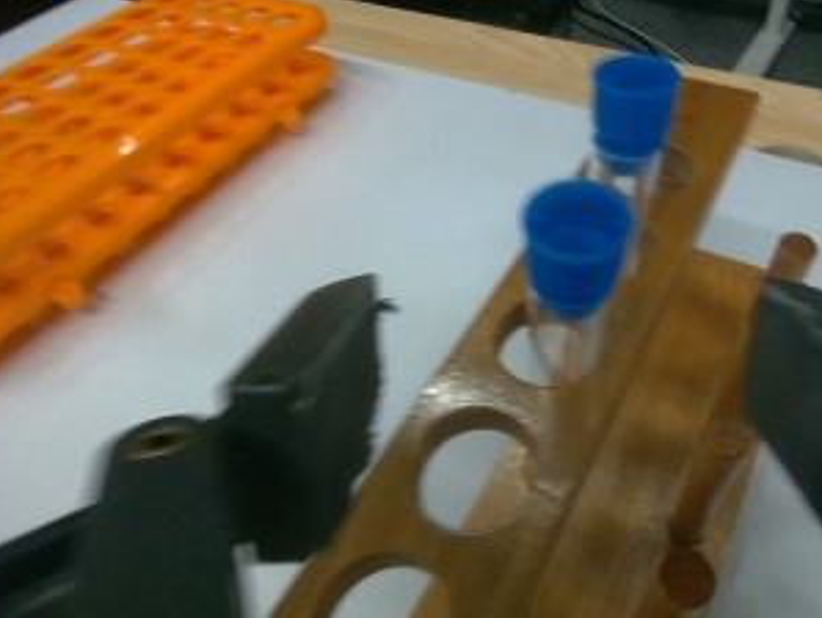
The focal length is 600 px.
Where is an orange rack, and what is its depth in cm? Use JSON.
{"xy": [67, 153], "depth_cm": 25.1}
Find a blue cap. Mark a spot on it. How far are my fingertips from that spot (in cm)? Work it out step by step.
Where the fingertips would meet: pixel (551, 321), depth ≈ 11.2 cm
Blue cap: pixel (580, 219), depth ≈ 9.0 cm
Forward = object depth - fingertip depth = 9.0 - 11.2 = -2.2 cm
Right of the fingertips ≈ 0.3 cm
Down from the fingertips ≈ -1.6 cm
Straight-line distance = sqrt(forward^2 + right^2 + down^2) = sqrt((-2.2)^2 + 0.3^2 + (-1.6)^2) = 2.7 cm
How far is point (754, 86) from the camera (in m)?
0.36
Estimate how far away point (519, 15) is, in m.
1.53
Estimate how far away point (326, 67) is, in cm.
33.8
